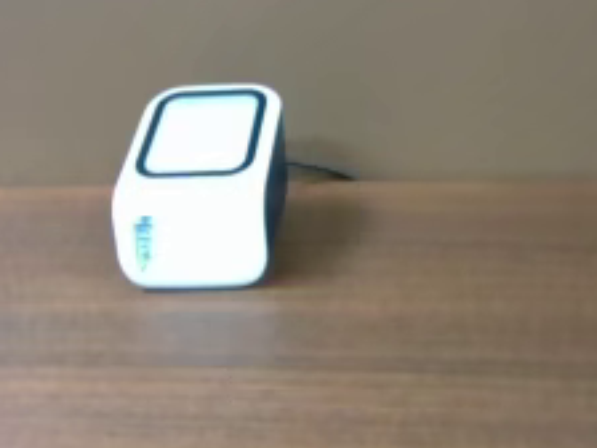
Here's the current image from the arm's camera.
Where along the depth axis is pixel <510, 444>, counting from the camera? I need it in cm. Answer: About 36.9 cm
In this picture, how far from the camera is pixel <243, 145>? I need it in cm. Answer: About 53.4 cm
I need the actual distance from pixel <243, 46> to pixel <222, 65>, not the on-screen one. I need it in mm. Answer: About 22 mm
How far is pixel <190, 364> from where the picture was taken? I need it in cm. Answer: About 45.8 cm
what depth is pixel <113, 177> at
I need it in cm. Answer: About 68.9 cm
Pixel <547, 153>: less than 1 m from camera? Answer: Yes
